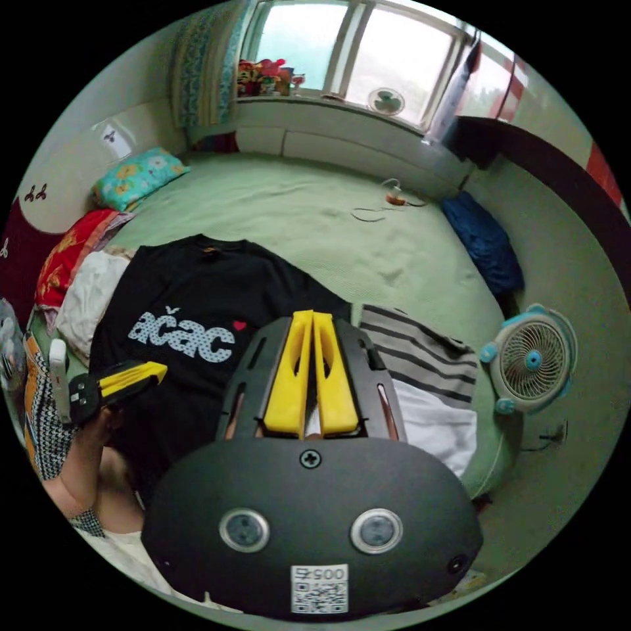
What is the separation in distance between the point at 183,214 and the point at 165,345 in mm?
541

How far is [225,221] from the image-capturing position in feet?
1.709

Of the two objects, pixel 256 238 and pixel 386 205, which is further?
pixel 386 205

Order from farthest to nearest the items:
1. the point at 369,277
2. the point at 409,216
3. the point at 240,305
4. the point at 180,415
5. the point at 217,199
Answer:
the point at 409,216 > the point at 217,199 > the point at 369,277 > the point at 240,305 > the point at 180,415

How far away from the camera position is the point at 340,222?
2.047 ft

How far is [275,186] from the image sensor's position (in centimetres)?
71.9

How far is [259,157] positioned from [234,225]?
921 millimetres

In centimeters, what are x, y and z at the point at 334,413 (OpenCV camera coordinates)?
(0.6, 3.5, 6.3)

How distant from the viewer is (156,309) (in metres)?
0.339

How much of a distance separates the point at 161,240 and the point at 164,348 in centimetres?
40.0

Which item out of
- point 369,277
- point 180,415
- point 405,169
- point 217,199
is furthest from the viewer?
point 405,169

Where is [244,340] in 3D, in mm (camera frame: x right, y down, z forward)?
(-143, 44, 341)

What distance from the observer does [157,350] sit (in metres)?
0.299

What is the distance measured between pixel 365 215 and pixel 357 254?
292mm

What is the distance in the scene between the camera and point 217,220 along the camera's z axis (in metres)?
0.519

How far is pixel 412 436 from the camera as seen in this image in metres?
0.190

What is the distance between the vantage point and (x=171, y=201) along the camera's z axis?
57.6 cm

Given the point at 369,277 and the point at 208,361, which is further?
the point at 369,277

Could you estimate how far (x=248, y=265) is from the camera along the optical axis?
42.9 cm

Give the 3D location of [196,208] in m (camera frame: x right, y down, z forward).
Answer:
(-0.483, -0.437, 0.554)

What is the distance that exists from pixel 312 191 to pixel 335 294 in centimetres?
61.9

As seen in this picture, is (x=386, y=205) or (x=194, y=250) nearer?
(x=194, y=250)

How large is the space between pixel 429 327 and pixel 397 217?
677mm
